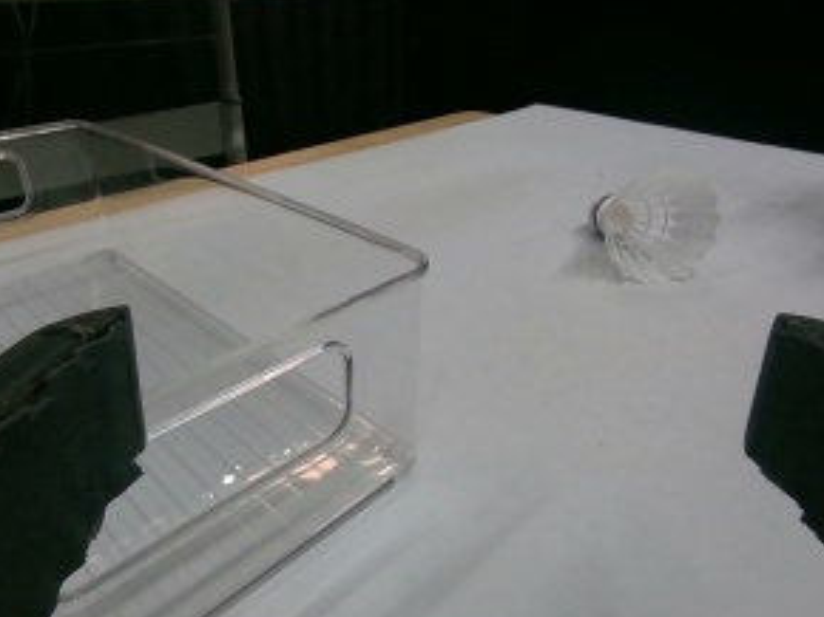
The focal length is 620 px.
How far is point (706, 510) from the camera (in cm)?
20.1
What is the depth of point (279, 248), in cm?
23.9
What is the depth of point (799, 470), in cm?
8.0
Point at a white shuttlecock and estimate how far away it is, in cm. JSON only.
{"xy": [654, 220], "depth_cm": 35.6}
